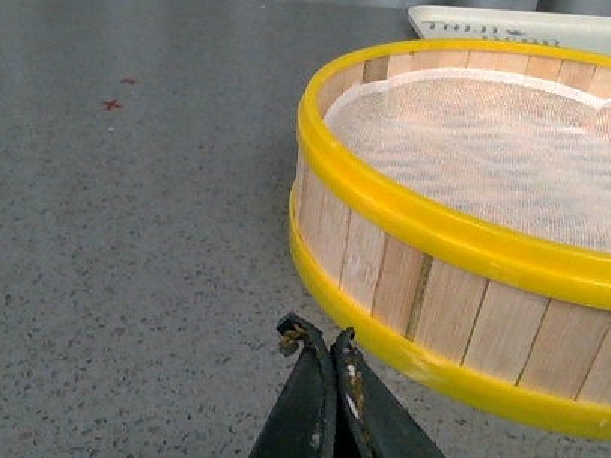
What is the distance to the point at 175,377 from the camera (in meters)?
0.202

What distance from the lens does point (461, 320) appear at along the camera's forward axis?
191 millimetres

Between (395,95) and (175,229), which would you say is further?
(395,95)

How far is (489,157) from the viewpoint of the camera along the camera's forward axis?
30.5cm

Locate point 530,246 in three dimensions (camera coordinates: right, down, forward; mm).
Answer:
(63, 5, 172)

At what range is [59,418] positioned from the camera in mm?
182

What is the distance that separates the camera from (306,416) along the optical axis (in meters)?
0.078

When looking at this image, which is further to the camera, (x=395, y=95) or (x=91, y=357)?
(x=395, y=95)

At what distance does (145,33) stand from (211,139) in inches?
9.24

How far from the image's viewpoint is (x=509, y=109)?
1.150 feet

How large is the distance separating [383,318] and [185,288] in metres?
0.082

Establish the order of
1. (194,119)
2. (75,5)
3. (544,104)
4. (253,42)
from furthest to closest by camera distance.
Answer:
(75,5) > (253,42) > (194,119) > (544,104)

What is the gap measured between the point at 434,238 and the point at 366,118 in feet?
0.478

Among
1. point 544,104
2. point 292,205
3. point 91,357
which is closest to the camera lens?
point 91,357

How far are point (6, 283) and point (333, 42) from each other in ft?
1.332

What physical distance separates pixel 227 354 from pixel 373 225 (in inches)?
2.75

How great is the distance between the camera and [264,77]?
1.516 ft

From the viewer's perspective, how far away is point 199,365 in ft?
0.682

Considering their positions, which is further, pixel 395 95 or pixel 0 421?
pixel 395 95

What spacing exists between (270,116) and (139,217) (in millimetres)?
145

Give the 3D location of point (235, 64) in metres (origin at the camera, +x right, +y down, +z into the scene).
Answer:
(-0.057, -0.134, 0.486)

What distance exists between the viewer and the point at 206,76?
457 mm

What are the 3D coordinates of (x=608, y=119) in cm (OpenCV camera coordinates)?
(16.6, -6.0, 34.0)
